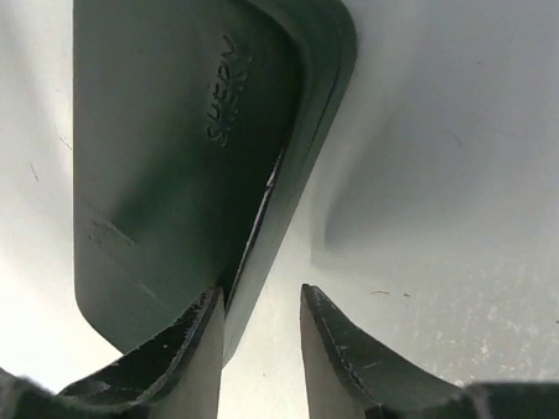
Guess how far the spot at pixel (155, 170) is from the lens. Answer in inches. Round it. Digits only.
5
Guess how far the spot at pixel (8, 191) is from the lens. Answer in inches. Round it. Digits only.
10
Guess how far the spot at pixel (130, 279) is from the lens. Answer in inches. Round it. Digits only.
7
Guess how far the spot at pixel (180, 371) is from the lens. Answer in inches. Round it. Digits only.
3
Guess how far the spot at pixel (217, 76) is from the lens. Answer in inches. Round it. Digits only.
4
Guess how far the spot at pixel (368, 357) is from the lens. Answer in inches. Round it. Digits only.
3
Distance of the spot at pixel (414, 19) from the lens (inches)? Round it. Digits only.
4
